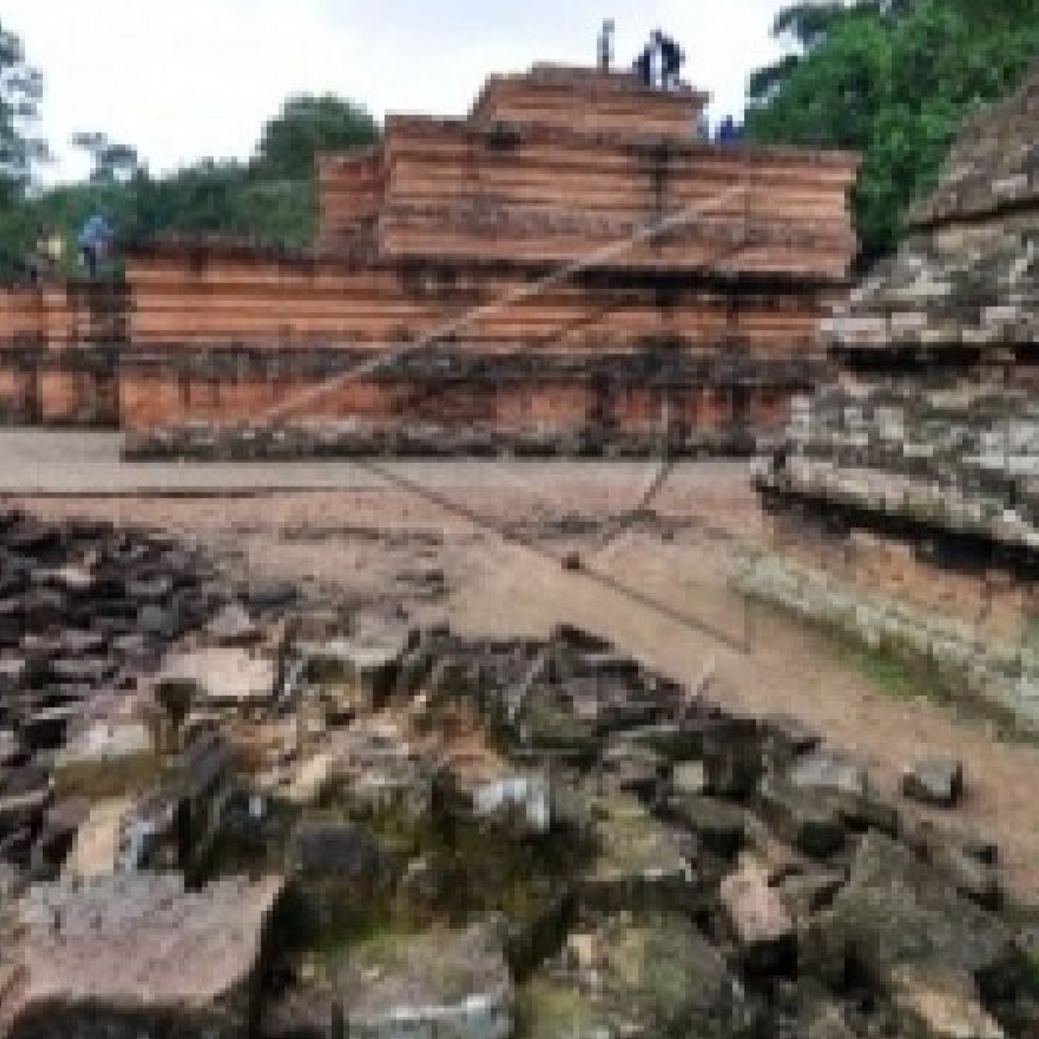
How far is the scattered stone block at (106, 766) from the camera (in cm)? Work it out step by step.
Endpoints: (52, 772), (160, 757)
Physical size ≈ 29.0 cm
Size in pixels = √((160 - 52)² + (772 - 757)²) = 109 px
Focal length ≈ 940 px
Depth = focal length · physical size / size in pixels = 940 · 29.0 / 109 = 250.1 cm
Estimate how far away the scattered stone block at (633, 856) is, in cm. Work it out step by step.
Endpoints: (578, 886), (706, 886)
Physical size ≈ 29.2 cm
Size in pixels = 706 - 578 = 128 px
Depth = focal length · physical size / size in pixels = 940 · 29.2 / 128 = 214.4 cm
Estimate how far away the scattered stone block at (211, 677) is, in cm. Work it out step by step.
Endpoints: (159, 672), (278, 677)
Physical size ≈ 35.8 cm
Size in pixels = √((278 - 159)² + (677 - 672)²) = 119 px
Depth = focal length · physical size / size in pixels = 940 · 35.8 / 119 = 282.8 cm
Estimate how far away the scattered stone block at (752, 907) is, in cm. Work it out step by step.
Endpoints: (734, 866), (784, 969)
Physical size ≈ 27.9 cm
Size in pixels = √((784 - 734)² + (969 - 866)²) = 114 px
Depth = focal length · physical size / size in pixels = 940 · 27.9 / 114 = 230.1 cm
